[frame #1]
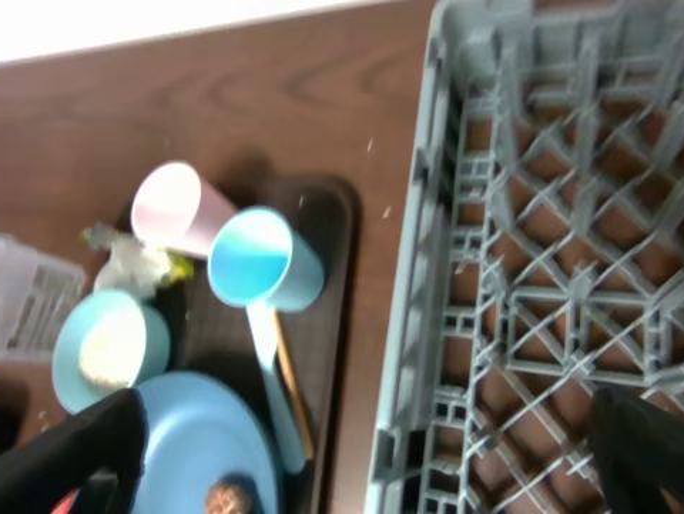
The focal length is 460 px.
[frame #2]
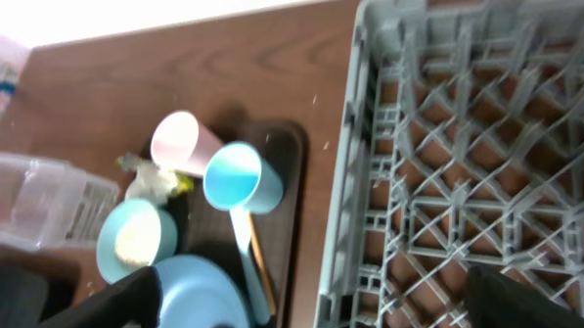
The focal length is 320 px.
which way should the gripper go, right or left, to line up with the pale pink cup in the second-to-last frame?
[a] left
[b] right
[a] left
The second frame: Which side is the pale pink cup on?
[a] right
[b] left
[b] left
